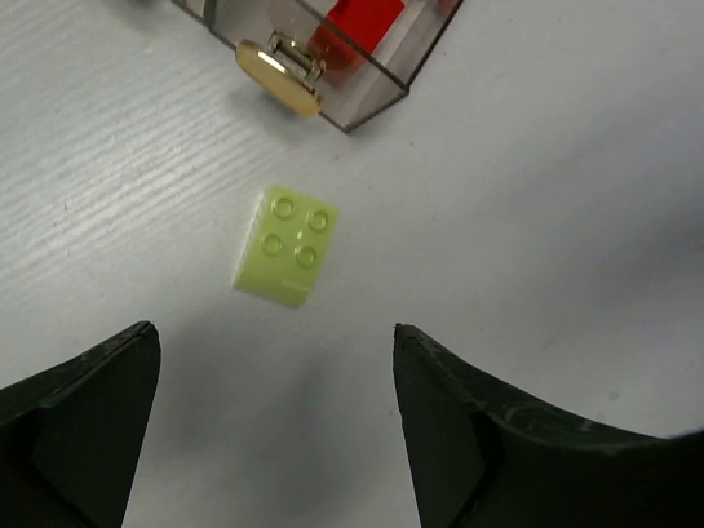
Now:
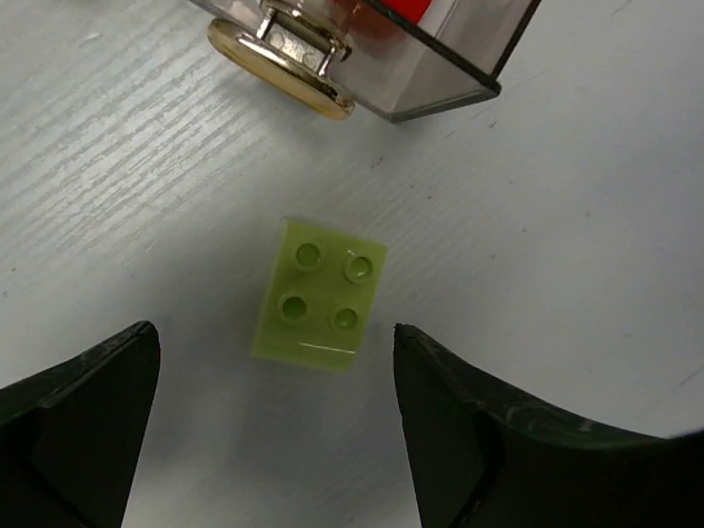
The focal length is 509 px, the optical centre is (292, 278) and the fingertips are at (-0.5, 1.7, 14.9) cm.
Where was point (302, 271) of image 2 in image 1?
[279, 217]
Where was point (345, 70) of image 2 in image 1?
[317, 90]
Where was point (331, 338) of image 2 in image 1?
[296, 268]
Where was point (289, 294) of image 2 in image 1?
[269, 232]
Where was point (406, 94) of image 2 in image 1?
[356, 113]
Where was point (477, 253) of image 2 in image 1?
[402, 230]
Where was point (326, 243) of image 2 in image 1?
[297, 199]
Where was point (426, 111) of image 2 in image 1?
[369, 118]
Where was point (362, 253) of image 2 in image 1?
[322, 209]
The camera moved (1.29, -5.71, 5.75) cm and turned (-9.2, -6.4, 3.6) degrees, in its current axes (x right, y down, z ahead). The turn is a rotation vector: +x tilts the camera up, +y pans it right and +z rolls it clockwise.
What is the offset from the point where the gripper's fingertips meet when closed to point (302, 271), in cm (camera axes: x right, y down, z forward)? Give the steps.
Same point in image 1: (279, 217)
Lens distortion: small
Corrected for the turn = (279, 217) rotated by (9.2, 6.4, -3.6) degrees = (330, 131)
Shift in y = 131 − 271 = -140 px
Pixels from centre = 131 − 278 = -147 px
Depth = (focal length × move down − pixels from centre × move ahead) ÷ shift = (509 × (-5.71) − (-147) × 5.75) ÷ (-140) = (-2906.39 − (-845.25)) ÷ (-140) = -2061.14 ÷ (-140) = 14.7 cm
Right of the camera = (x − centre x) × depth ÷ focal length = (302 − 292) × 14.7 ÷ 509 = 0.3 cm
Down from the camera = (y − centre y) × depth ÷ focal length = (271 − 278) × 14.7 ÷ 509 = -0.2 cm
From the fingertips = (right, down, depth) − fingertips = (0.3, -0.2, 14.7) − (-0.5, 1.7, 14.9) = (0.8, -1.9, -0.2) cm
Is that point where the fingertips would close? maybe
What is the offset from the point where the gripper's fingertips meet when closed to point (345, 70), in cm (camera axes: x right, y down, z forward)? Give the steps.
Same point in image 1: (317, 90)
Lens distortion: small
Corrected for the turn = (317, 90) rotated by (9.2, 6.4, -3.6) degrees = (363, -16)
Shift in y = -16 − 70 = -86 px
Pixels from centre = -16 − 278 = -294 px
Depth = (focal length × move down − pixels from centre × move ahead) ÷ shift = (509 × (-5.71) − (-294) × 5.75) ÷ (-86) = (-2906.39 − (-1690.5)) ÷ (-86) = -1215.89 ÷ (-86) = 14.1 cm
Right of the camera = (x − centre x) × depth ÷ focal length = (345 − 292) × 14.1 ÷ 509 = 1.5 cm
Down from the camera = (y − centre y) × depth ÷ focal length = (70 − 278) × 14.1 ÷ 509 = -5.8 cm
From the fingertips = (right, down, depth) − fingertips = (1.5, -5.8, 14.1) − (-0.5, 1.7, 14.9) = (2.0, -7.5, -0.8) cm
Is that point where the fingertips would close? no
